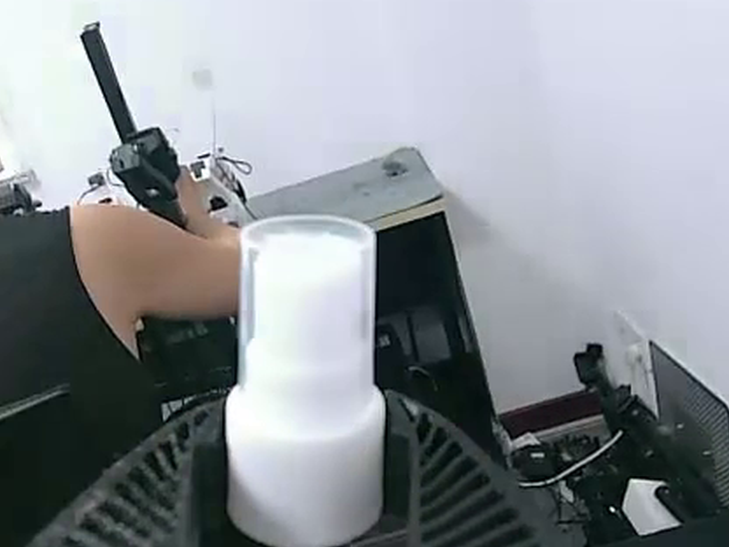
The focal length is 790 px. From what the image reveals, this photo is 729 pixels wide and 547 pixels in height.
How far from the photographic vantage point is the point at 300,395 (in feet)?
0.38

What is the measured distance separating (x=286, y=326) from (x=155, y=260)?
76.1 centimetres

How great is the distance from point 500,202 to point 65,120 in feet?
3.43

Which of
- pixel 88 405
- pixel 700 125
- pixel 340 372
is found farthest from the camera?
pixel 700 125

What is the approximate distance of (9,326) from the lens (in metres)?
0.77

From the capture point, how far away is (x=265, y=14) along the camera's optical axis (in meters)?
1.74

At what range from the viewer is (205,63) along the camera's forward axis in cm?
179.7

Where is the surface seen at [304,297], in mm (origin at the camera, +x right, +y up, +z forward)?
(-9, -3, 114)

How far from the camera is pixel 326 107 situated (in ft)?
5.92

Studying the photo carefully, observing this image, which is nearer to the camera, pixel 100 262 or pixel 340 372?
pixel 340 372

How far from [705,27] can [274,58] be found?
1.02 metres

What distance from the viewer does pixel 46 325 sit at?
30.64 inches

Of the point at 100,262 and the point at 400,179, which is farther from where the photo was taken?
the point at 400,179

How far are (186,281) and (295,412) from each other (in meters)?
0.77

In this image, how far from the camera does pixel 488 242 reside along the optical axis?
1872 mm

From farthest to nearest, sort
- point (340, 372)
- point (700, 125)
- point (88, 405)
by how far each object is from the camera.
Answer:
1. point (700, 125)
2. point (88, 405)
3. point (340, 372)

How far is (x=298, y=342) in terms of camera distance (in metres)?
0.12

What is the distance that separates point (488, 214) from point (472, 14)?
445 mm

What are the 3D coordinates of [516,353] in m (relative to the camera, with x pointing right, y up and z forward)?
(0.373, -0.196, 1.971)

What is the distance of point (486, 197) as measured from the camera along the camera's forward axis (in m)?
1.83

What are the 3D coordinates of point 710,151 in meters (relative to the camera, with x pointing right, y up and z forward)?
(0.462, 0.163, 1.084)

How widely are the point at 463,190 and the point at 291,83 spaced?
1.507ft

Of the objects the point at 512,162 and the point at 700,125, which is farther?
the point at 512,162
